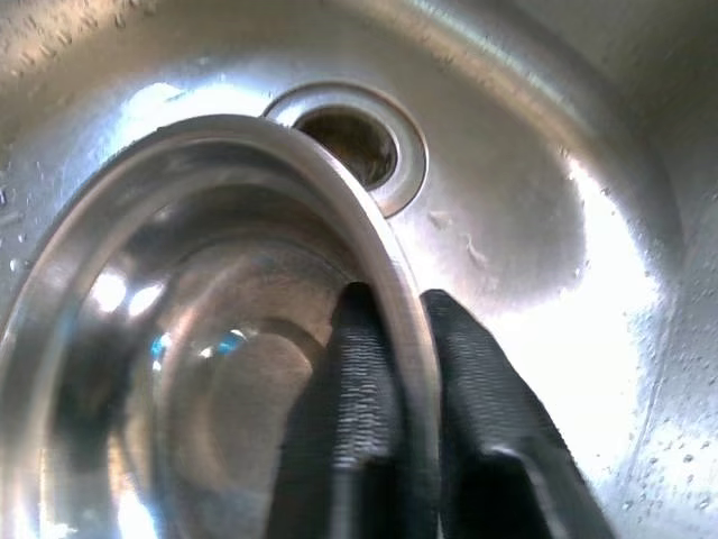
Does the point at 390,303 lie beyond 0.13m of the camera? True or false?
False
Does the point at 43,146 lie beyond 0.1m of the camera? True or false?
True
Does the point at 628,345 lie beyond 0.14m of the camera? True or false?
True
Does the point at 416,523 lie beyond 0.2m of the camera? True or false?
False
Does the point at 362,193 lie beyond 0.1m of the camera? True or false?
False
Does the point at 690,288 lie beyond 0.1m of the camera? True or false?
True
